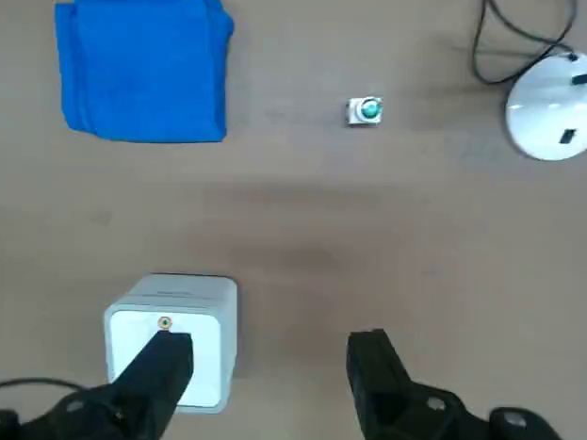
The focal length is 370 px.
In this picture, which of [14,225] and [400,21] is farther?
[14,225]

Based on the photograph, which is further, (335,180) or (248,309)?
(248,309)

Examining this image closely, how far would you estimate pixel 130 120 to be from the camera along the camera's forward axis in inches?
18.49

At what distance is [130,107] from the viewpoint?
46.6cm

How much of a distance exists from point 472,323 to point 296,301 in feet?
0.923

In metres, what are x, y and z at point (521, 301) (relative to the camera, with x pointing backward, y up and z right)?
(-0.561, -0.127, 0.356)

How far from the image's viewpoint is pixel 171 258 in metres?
0.543

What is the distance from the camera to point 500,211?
528mm

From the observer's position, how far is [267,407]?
1.977ft

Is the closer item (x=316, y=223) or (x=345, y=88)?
(x=345, y=88)

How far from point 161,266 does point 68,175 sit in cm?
18.2

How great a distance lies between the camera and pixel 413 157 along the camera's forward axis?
0.510m

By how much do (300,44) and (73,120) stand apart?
0.314m

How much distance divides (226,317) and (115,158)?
0.270 metres

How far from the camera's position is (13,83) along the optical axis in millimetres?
487

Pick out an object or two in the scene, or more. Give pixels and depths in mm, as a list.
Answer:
- green button (368, 109): 422 mm
- switch (566, 136): 484 mm
- white rounded-square box (204, 359): 449 mm

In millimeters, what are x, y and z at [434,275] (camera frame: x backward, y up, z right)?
(-550, -85, 215)

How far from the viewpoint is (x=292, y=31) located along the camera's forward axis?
0.473 metres
